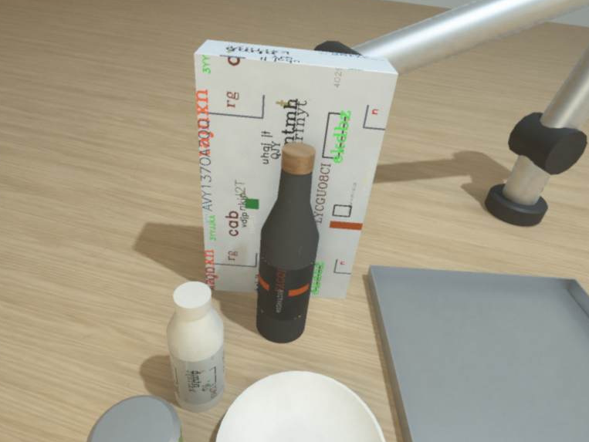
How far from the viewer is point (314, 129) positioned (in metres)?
0.39

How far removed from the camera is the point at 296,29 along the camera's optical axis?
7.036 ft

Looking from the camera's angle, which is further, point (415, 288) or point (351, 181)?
point (415, 288)

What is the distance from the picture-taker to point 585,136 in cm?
62.6

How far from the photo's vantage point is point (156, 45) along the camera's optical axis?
1.57 metres

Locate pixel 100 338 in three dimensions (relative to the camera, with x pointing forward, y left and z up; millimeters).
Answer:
(438, 216, -131)

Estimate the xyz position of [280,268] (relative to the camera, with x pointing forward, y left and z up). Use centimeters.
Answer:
(38.8, 1.4, -4.7)

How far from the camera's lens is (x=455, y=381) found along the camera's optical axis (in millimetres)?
429

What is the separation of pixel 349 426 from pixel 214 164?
289 millimetres

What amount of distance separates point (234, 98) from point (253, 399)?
28.5cm

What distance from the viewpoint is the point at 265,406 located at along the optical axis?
1.232ft

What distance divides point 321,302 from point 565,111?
49.5cm

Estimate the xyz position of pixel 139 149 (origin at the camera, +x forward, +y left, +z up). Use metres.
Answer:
(0.820, 0.323, 0.150)

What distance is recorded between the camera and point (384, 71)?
35.3 cm

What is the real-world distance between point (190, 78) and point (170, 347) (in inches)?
43.31

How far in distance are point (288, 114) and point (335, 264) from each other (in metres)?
0.20

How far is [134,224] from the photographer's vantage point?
2.004 feet

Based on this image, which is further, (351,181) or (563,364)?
(563,364)

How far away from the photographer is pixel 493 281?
56.2 centimetres

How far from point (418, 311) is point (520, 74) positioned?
5.558 ft
